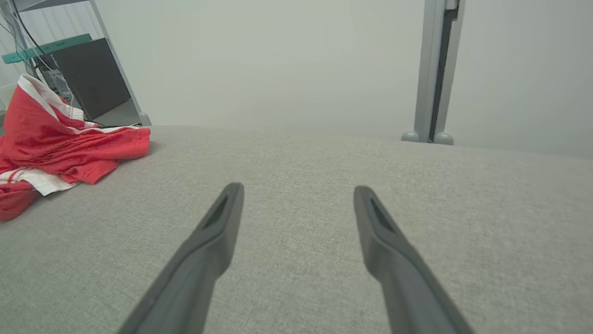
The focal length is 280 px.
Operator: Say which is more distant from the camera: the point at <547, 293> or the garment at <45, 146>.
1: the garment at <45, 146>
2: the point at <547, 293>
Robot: 1: the garment at <45, 146>
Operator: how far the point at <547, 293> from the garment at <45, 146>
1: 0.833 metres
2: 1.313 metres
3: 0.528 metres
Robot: 3: 0.528 metres
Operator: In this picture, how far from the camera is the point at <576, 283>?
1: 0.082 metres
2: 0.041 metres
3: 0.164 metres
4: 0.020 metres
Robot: 3: 0.164 metres
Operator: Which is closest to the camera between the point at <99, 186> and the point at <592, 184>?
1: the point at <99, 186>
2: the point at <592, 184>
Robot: 2: the point at <592, 184>
